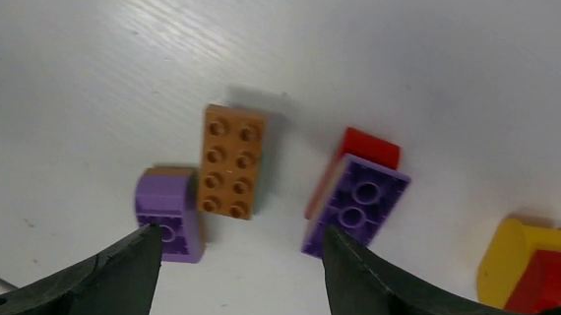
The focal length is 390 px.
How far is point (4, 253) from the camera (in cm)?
32.0
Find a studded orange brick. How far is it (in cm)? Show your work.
Position in the image: (233, 132)
Endpoints: (202, 158), (259, 166)
Size in pixels = √((259 − 202)² + (166 − 158)²) = 58 px
Physical size ≈ 3.0 cm
Depth = focal length × physical size / size in pixels = 390 × 3.0 / 58 = 20.2 cm
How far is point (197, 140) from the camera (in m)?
0.23
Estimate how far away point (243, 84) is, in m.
0.21
